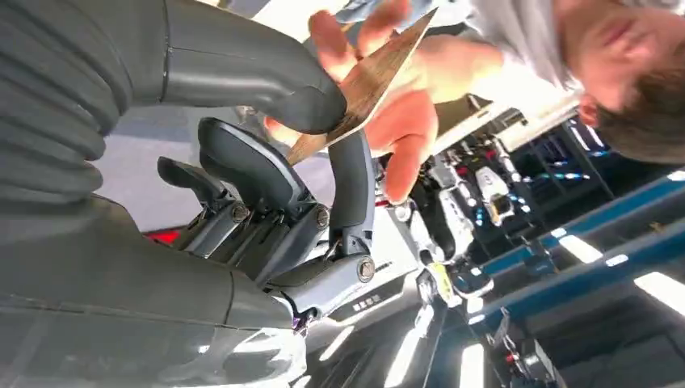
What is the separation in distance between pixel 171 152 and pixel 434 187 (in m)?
1.628

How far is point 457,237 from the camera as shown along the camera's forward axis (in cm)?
191.2

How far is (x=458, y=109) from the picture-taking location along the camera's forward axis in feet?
7.953

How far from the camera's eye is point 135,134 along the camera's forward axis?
6.117 ft

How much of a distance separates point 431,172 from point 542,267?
7.269 ft

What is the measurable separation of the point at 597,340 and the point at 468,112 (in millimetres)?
2059

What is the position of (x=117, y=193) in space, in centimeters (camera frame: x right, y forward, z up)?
(-148.2, 227.9, 2.1)

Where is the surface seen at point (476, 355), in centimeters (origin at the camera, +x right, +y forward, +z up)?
(115.9, 302.3, -138.0)

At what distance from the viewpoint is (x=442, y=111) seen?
2.493 metres

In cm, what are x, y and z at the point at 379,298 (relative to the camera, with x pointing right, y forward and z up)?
(61.5, 593.6, -173.0)

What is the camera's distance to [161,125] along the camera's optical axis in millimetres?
1920

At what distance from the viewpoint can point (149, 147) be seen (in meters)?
2.015

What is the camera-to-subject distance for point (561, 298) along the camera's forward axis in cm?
328.1

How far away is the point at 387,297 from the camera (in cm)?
585.1

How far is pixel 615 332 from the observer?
266.4 cm
